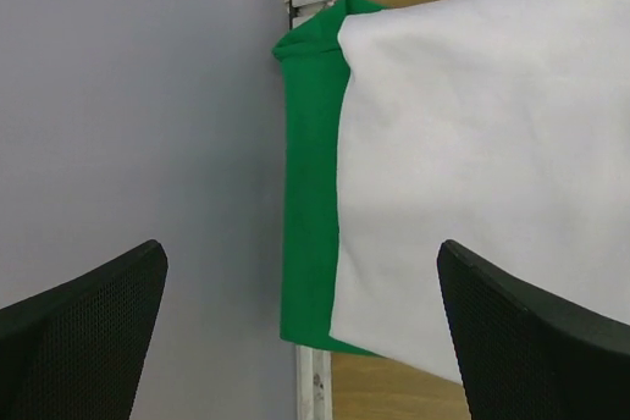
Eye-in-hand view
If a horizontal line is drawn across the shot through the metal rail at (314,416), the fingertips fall above it.
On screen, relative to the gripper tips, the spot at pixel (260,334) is lower.
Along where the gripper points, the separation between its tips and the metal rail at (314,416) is 1.0 centimetres.
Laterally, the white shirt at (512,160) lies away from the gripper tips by 9.9 centimetres to the right.
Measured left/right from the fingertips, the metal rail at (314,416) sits 0.3 centimetres to the right.
